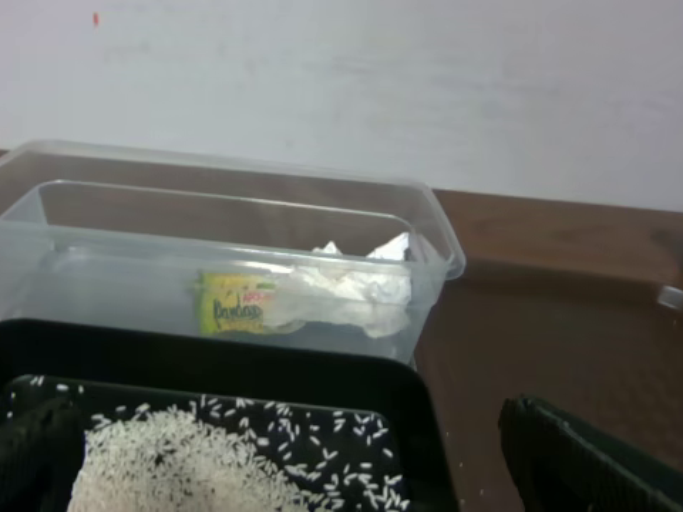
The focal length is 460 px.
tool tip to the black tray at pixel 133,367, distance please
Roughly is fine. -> 22 cm
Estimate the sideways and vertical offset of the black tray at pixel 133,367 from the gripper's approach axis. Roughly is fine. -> 10 cm left, then 12 cm down
